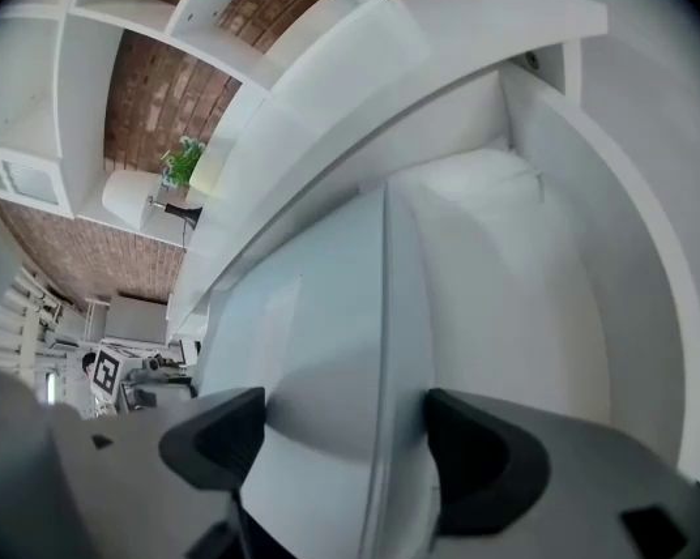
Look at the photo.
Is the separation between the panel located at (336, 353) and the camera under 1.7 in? No.
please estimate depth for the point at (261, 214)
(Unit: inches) 5.4
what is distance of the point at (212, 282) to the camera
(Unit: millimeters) 232
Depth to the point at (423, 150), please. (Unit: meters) 0.145
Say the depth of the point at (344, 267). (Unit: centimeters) 9.0
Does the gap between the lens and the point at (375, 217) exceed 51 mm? Yes.
